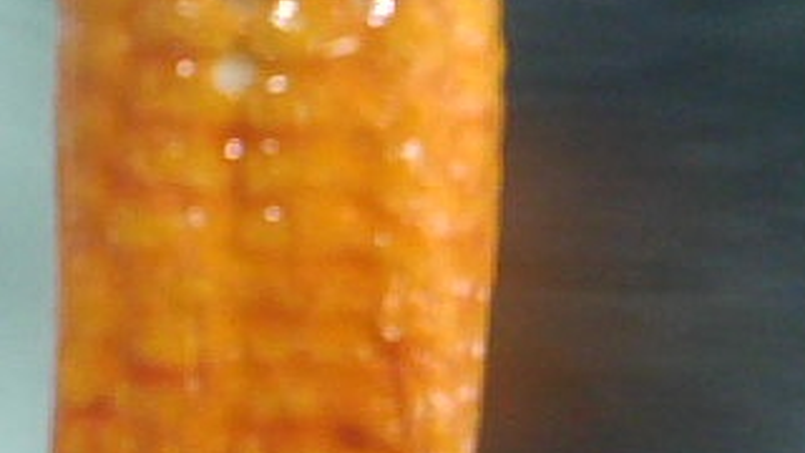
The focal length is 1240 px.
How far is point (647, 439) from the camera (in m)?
0.179
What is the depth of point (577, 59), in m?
0.181
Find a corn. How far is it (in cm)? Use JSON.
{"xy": [280, 21], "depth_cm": 8.2}
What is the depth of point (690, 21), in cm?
17.8
